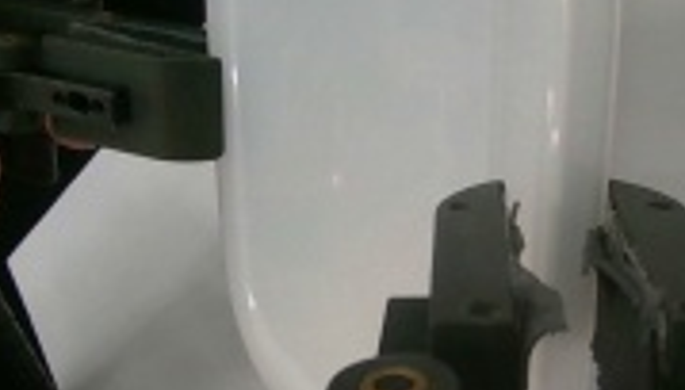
As far as I can tell, the spot at pixel (499, 311) is 0.075 m from the camera.
Measured from the camera, the spot at pixel (637, 323) is 0.079 m away.
Seen from the camera, the spot at pixel (78, 307) lies at a depth of 0.443 m.
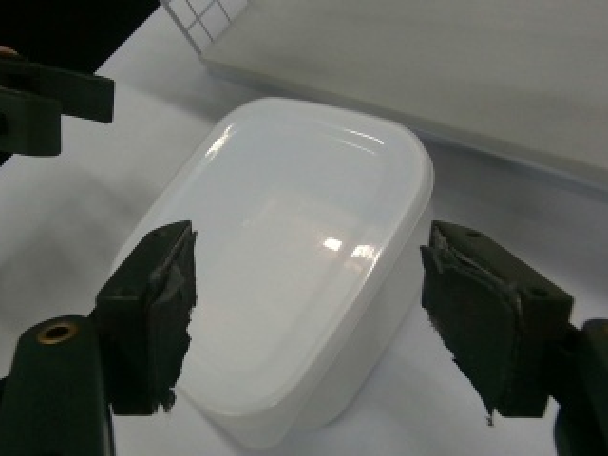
As far as I can tell, the spot at pixel (318, 170) is 0.164 m from the camera.
Measured from the camera, the spot at pixel (356, 365) is 0.186 m away.
Seen from the camera, the spot at pixel (405, 152) lies at a depth of 0.151 m.
